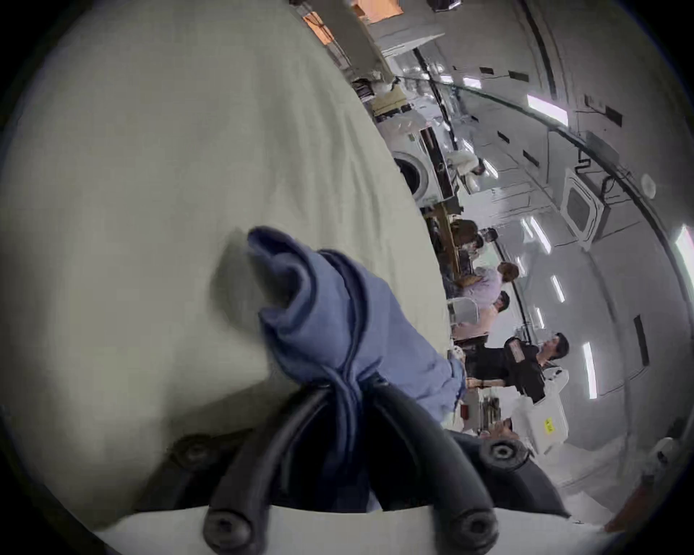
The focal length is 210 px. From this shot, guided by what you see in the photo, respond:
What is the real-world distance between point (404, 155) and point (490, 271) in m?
1.160

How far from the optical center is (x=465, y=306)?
57.60 inches

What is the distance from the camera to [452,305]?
1517 millimetres

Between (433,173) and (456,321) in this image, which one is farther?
(456,321)

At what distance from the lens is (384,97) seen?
4.746m

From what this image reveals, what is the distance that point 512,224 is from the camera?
238.44 inches

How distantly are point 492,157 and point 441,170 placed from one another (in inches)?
312.20

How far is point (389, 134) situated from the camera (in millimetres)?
1077

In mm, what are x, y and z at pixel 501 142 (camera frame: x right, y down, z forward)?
(6166, -5447, 5503)

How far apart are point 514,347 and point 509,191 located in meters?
7.681

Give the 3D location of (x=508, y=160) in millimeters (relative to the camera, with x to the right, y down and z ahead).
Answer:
(6049, -4446, 5351)

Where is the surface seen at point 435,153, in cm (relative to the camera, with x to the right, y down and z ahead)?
(55.6, -79.1, 107.2)

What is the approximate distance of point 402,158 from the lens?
3.766ft

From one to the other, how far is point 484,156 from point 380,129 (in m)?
8.060

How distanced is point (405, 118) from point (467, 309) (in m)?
1.511

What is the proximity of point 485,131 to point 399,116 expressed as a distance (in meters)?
8.518

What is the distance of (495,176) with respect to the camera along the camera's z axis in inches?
223.31

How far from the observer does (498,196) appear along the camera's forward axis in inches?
208.61

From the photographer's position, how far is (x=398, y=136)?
3.359 feet
